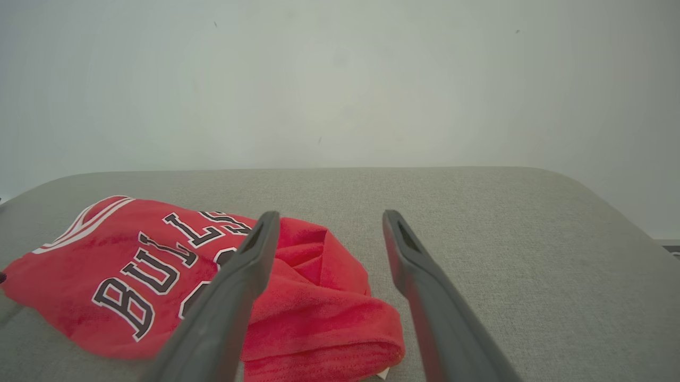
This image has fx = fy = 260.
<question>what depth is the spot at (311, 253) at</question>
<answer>21.1 cm</answer>
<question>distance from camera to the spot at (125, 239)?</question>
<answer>24.8 cm</answer>
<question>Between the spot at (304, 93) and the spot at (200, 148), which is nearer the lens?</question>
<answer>The spot at (304, 93)</answer>
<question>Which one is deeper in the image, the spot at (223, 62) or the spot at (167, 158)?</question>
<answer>The spot at (167, 158)</answer>
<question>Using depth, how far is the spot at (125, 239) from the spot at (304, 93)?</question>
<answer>41.2 cm</answer>
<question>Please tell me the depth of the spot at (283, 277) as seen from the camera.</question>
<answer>17.4 cm</answer>
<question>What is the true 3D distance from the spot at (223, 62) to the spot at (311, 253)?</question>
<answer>50.0 cm</answer>
